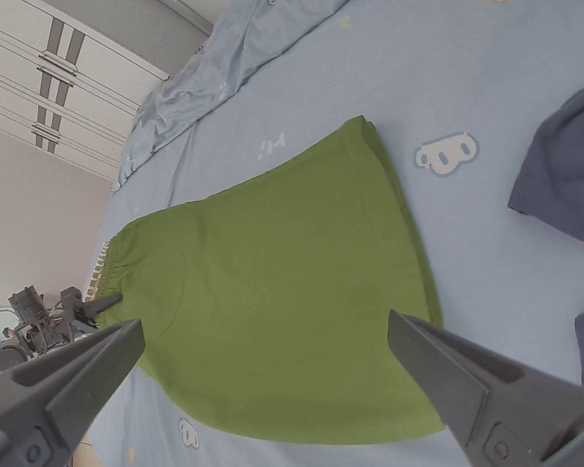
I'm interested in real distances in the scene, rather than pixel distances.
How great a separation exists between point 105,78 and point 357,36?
54.65 inches

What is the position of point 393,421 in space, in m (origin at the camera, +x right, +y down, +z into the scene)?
(0.068, 0.124, 0.154)

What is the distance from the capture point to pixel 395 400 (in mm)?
157

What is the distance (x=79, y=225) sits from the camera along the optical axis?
212.1 cm

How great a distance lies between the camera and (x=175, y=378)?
277 mm

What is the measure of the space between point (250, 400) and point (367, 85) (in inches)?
13.41

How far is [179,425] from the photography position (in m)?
0.309

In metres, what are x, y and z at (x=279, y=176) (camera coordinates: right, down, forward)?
(-0.014, -0.064, 0.294)

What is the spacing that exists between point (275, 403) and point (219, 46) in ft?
2.272

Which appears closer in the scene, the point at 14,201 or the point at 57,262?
the point at 14,201

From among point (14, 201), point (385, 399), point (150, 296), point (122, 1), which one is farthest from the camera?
point (14, 201)

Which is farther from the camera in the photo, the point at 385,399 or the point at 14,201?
the point at 14,201

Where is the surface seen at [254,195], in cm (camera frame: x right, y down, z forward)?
(-4.4, -4.5, 31.3)

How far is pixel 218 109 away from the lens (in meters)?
0.535

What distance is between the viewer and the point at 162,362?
0.993 feet

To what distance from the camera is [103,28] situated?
78.1 centimetres

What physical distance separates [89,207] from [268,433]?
276.4 centimetres

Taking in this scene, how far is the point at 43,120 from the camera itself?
49.77 inches

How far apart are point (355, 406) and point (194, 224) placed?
0.310m

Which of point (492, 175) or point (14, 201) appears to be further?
point (14, 201)

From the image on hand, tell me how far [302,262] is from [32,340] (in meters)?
0.490

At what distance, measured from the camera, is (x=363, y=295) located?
0.202m

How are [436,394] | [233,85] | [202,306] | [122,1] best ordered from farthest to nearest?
[122,1] > [233,85] > [202,306] > [436,394]
